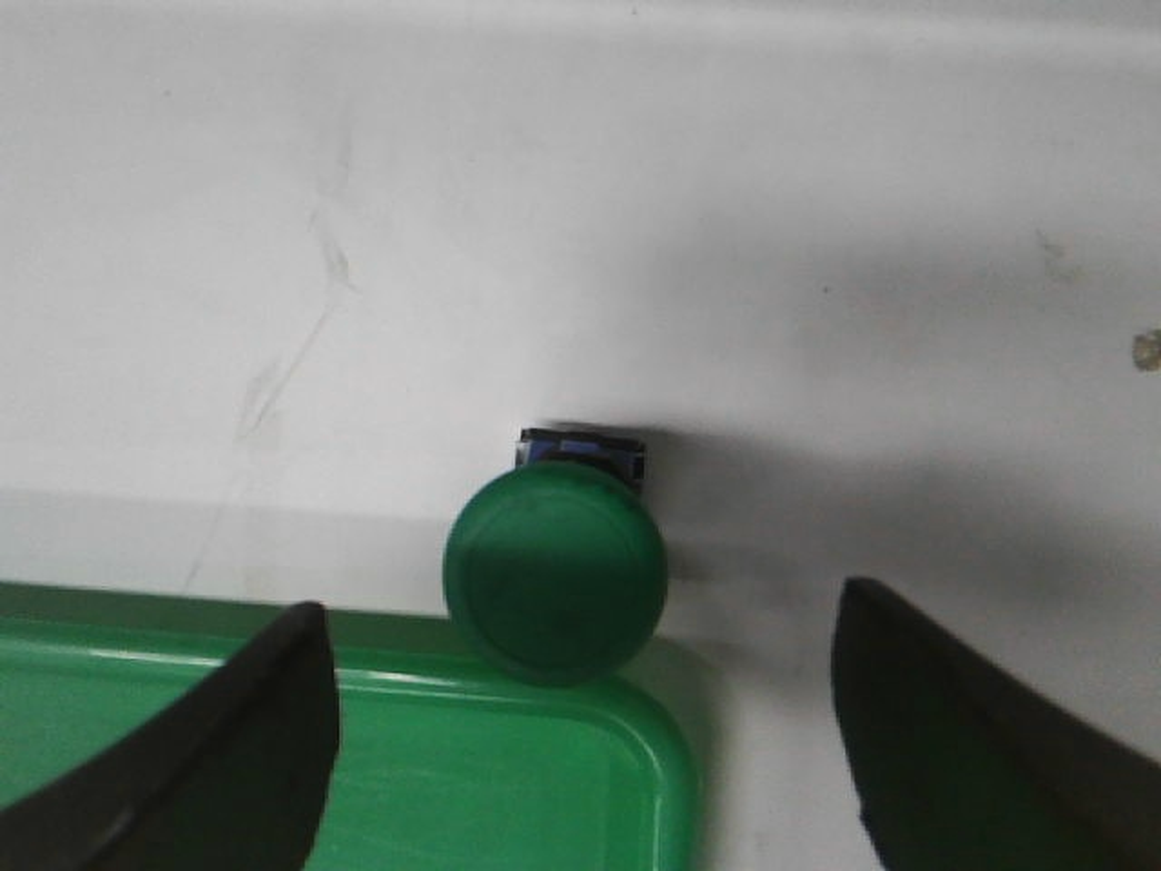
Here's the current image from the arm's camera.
Ignore everything else; how wide is the green button in centimeters? A grasp on the green button requires a jaw opening of about 3.7 cm.
If I'm looking through this camera, how far away is the green button in centimeters? Looking through the camera, the green button is about 15.0 cm away.
